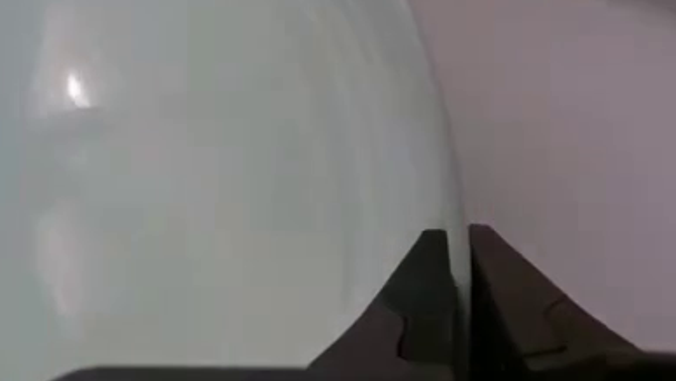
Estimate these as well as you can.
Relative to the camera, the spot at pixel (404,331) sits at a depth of 7 centimeters.
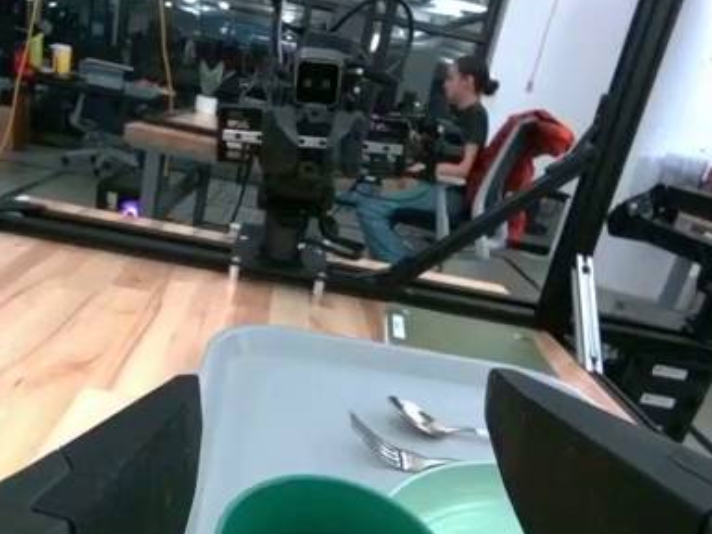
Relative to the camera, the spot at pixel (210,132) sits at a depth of 212 centimeters.
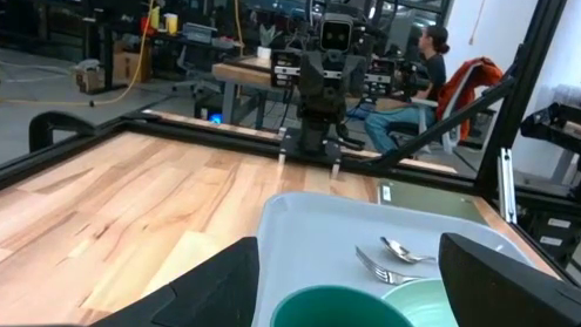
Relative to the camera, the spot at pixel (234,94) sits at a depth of 213 centimeters.
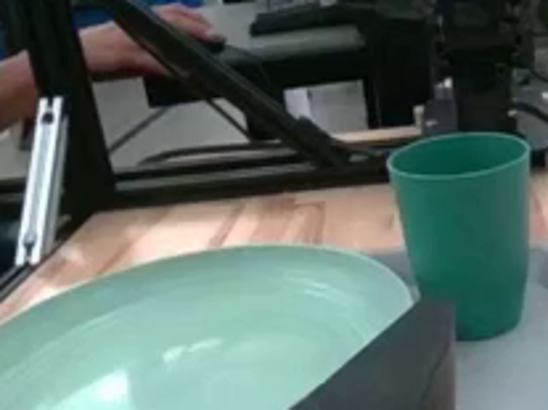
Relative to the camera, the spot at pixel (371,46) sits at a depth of 116 centimeters.
